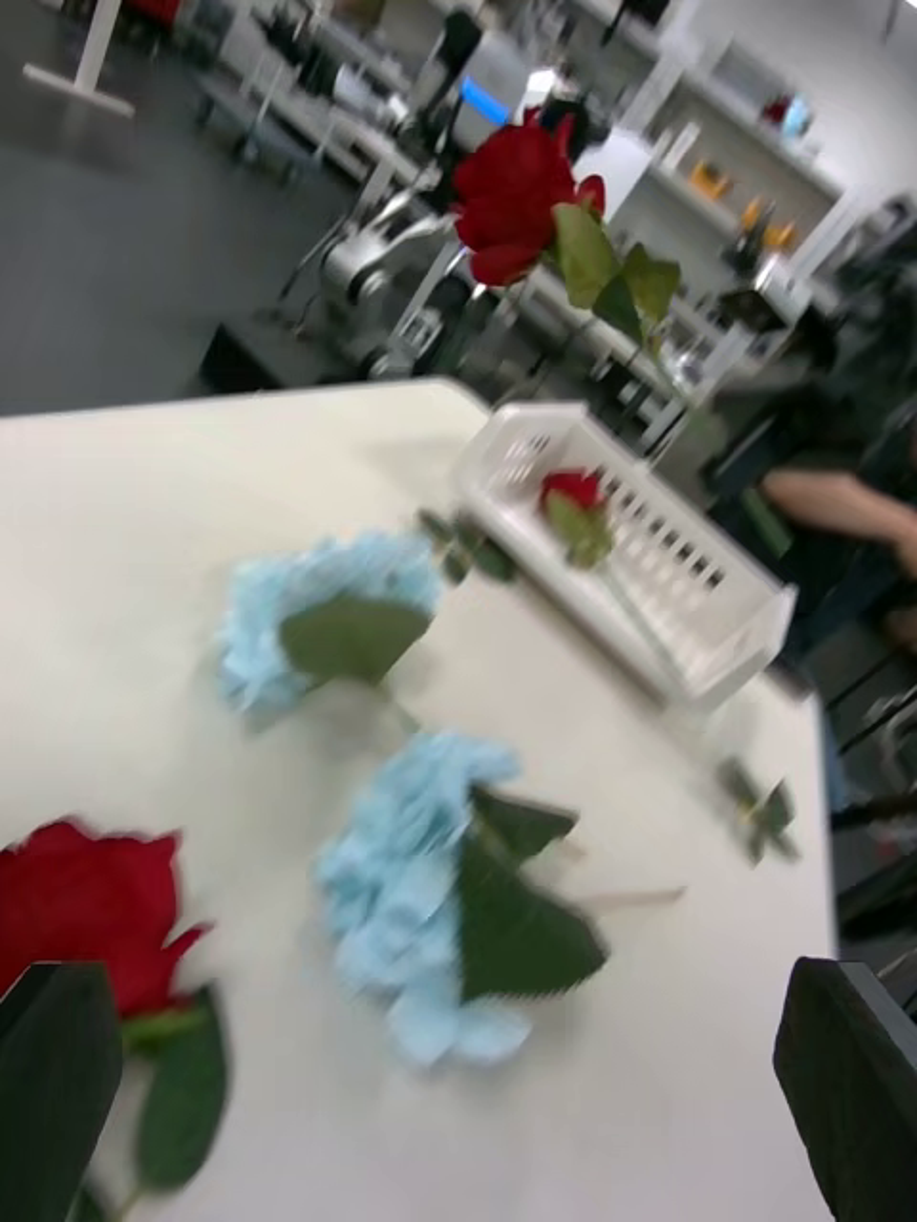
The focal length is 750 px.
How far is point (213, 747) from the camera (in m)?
0.41
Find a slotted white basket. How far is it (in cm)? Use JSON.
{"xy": [677, 600], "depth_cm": 94.7}
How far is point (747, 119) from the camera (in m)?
4.53
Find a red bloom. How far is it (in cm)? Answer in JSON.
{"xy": [587, 489], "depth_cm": 92.0}
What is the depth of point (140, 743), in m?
0.39
